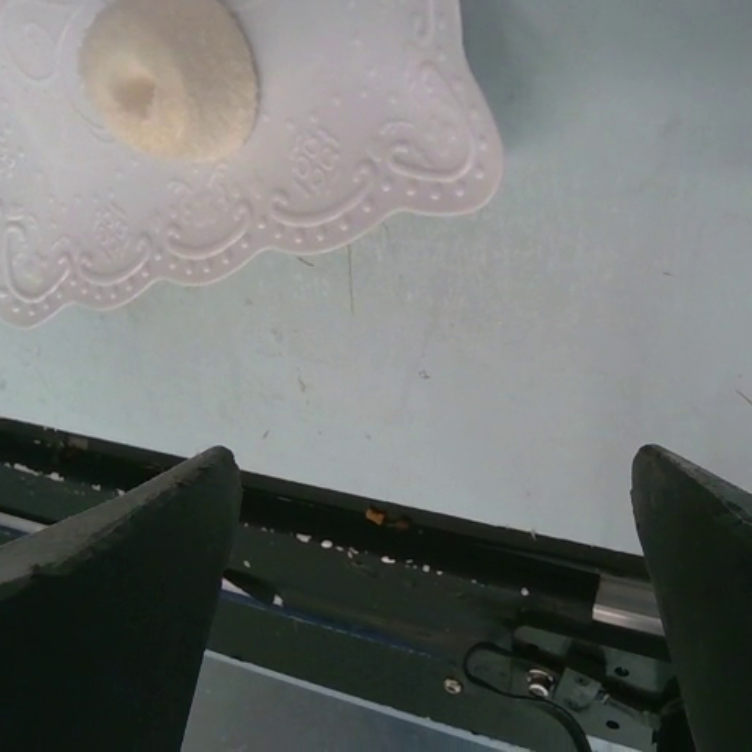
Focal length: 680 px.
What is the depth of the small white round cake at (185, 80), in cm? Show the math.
True size ≈ 5.5 cm
Opposite edges: (83, 80), (256, 80)
Apparent size = 256 − 83 = 173 px
Distance = focal length × true size / apparent size = 680 × 5.5 / 173 = 21.6 cm
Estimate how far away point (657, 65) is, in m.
0.189
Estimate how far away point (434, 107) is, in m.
0.206
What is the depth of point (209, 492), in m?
0.130
